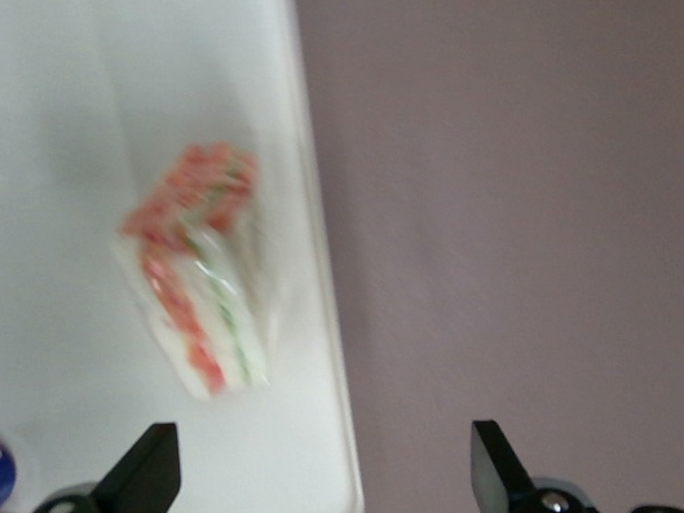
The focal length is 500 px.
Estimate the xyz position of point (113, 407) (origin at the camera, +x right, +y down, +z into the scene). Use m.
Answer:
(-0.141, 0.094, 0.312)

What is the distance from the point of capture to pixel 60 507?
0.097m

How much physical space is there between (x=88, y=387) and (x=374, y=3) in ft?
0.952

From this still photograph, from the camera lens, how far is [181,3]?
0.945 feet

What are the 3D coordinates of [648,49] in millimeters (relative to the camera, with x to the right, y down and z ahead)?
(196, -132, 307)

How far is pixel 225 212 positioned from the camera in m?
0.250

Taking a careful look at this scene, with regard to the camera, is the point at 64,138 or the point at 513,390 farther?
the point at 513,390

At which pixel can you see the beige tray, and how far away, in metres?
(71, 100), 0.290 metres

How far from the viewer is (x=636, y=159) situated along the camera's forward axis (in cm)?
31.5

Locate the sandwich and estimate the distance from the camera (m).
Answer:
(201, 281), 0.254 m

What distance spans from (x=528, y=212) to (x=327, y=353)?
15.7cm

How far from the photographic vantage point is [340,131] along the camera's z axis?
0.302 meters

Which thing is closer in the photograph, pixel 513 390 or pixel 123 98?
pixel 123 98

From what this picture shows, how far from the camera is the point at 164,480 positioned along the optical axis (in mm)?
131

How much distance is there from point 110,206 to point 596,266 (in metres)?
0.308

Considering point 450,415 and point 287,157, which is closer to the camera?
point 287,157

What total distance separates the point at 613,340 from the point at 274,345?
226 mm

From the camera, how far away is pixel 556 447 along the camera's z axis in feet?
1.100

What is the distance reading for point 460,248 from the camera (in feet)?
1.034
